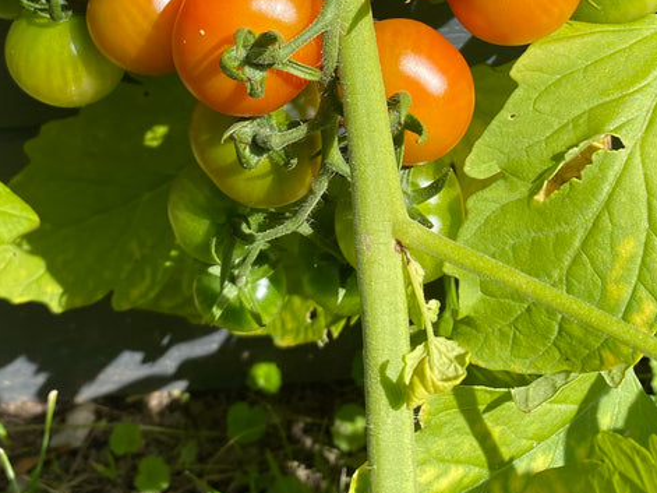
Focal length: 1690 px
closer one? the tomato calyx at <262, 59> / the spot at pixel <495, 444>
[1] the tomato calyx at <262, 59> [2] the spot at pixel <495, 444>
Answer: [1]
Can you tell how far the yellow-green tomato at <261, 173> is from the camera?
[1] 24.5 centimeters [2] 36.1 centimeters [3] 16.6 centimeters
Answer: [2]
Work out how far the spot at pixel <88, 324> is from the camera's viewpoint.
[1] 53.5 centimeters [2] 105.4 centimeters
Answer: [1]
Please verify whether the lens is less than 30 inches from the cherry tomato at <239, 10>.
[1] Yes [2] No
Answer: [1]
